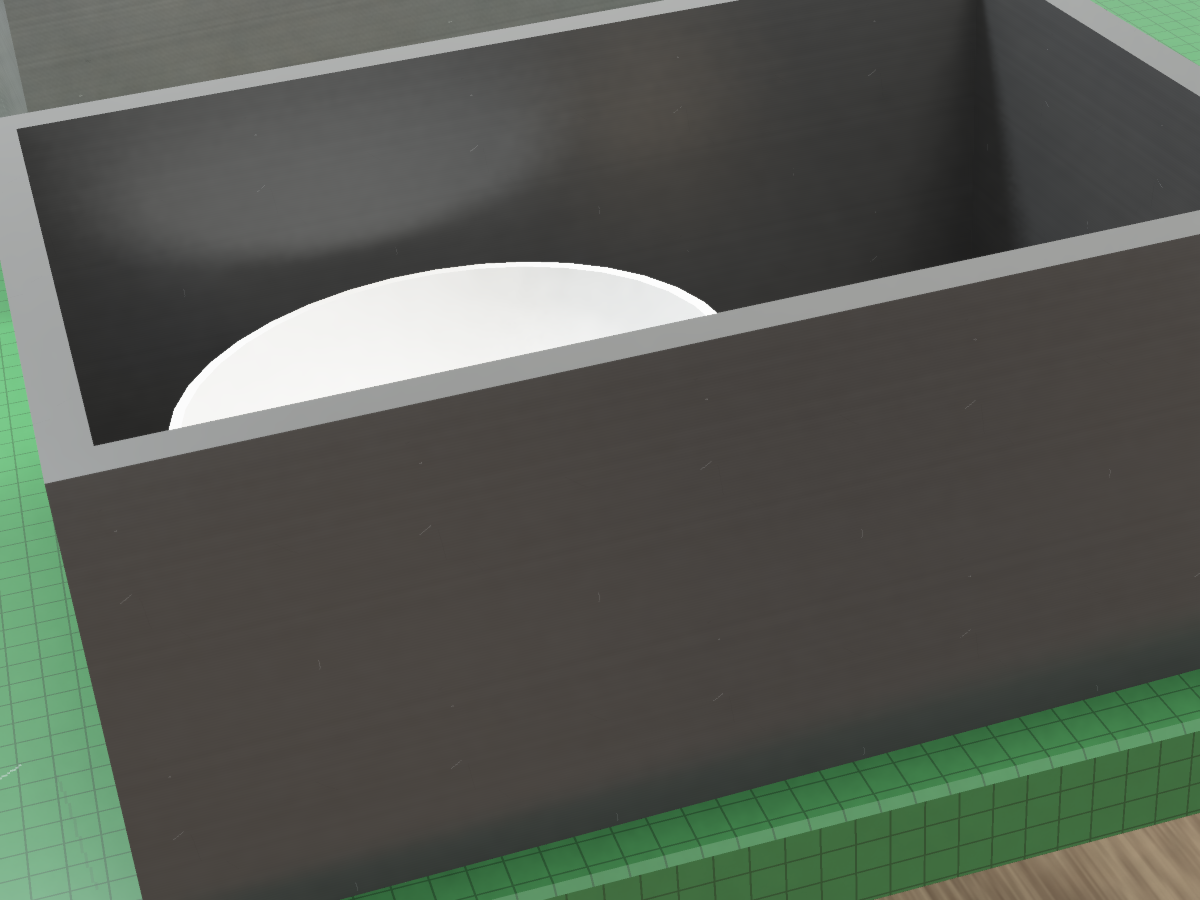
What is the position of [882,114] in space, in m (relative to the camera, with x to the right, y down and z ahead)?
(0.085, -0.101, 0.652)

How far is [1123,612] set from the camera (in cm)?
51.7

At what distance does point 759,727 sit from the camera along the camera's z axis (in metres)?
0.499

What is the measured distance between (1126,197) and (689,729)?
200 millimetres

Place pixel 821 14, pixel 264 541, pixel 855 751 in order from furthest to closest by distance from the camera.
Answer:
pixel 821 14, pixel 855 751, pixel 264 541

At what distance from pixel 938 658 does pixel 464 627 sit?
11.8 centimetres

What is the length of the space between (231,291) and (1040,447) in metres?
0.244

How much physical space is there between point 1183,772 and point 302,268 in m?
0.276

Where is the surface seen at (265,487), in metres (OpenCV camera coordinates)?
(-0.066, 0.007, 0.428)

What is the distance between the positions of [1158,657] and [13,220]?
29.6cm

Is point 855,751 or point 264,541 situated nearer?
point 264,541

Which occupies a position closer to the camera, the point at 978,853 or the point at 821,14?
the point at 978,853

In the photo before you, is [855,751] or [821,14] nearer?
[855,751]

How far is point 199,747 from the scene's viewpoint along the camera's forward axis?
1.486 ft

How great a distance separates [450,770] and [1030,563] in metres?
0.141

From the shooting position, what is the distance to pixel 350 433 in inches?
16.88

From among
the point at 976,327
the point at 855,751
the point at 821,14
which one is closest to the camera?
the point at 976,327

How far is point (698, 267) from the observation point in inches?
25.88

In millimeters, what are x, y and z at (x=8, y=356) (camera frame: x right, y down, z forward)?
(-197, -31, 723)

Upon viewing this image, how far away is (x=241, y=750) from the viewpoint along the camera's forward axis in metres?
0.457

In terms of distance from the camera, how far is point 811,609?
1.597 ft

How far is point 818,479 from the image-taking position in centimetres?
47.0

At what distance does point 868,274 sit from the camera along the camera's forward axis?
67.8 centimetres
